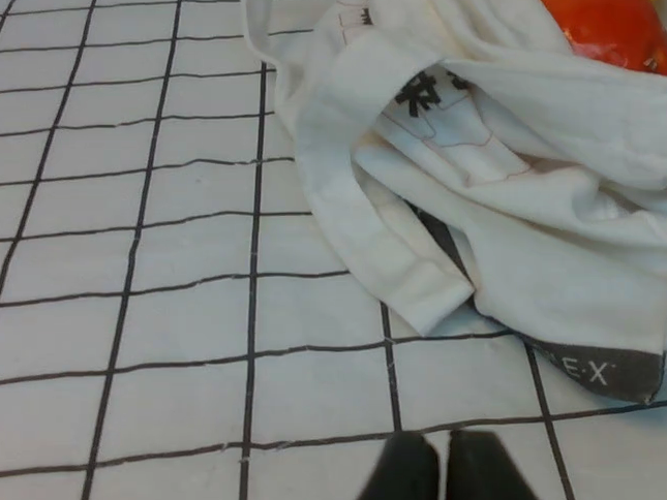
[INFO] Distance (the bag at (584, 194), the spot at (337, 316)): 0.097 m
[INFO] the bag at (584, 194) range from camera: 0.317 m
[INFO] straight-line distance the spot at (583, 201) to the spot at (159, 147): 0.197 m
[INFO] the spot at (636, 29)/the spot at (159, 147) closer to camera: The spot at (636, 29)
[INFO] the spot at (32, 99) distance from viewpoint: 0.463 m
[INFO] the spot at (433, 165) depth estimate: 0.338 m
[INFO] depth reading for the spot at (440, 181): 0.336 m
